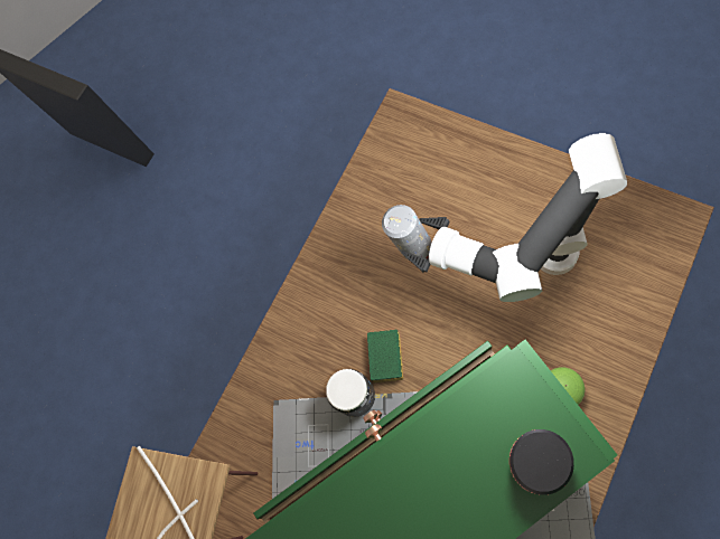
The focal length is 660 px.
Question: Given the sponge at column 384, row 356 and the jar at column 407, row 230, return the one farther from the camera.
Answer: sponge

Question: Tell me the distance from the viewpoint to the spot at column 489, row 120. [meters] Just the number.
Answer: 2.56

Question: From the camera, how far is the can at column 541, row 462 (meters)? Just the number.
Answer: 0.86

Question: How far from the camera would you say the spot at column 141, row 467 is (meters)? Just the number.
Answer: 1.19

